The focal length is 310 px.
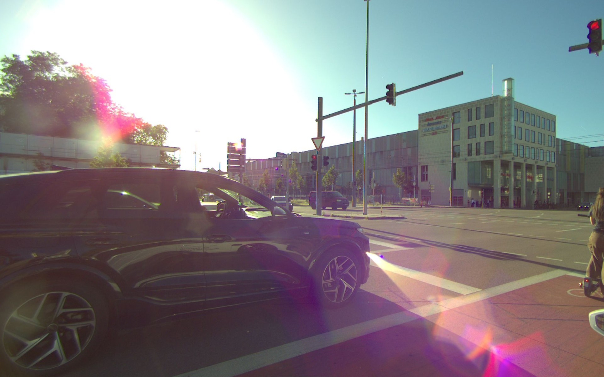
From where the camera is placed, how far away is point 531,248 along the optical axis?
8256mm

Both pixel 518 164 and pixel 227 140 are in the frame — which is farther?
pixel 518 164

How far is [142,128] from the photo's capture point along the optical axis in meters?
67.7

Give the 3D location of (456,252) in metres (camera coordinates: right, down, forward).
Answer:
(3.76, 1.46, 7.64)

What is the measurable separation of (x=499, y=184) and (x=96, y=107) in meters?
78.3

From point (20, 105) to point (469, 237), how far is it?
199 ft

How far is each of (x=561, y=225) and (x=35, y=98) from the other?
60070mm

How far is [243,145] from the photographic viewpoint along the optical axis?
33.2 m

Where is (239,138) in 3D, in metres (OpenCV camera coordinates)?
(-6.97, -5.44, 33.22)

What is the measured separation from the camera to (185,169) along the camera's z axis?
3.27m

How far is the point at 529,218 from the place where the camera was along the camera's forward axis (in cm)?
1848

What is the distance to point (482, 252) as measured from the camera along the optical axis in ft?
25.3

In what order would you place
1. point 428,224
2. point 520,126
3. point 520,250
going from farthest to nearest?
1. point 520,126
2. point 428,224
3. point 520,250

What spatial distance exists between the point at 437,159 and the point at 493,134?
481 inches

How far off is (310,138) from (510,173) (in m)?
62.5

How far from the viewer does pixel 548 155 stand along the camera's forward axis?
72635 mm

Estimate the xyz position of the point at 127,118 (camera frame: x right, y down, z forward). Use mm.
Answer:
(-30272, -11885, 53175)

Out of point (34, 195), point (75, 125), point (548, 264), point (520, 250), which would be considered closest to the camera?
point (34, 195)

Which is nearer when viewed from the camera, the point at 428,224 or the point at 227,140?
the point at 428,224

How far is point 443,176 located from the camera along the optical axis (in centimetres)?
6847

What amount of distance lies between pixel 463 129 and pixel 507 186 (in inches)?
557

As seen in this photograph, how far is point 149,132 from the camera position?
6257cm
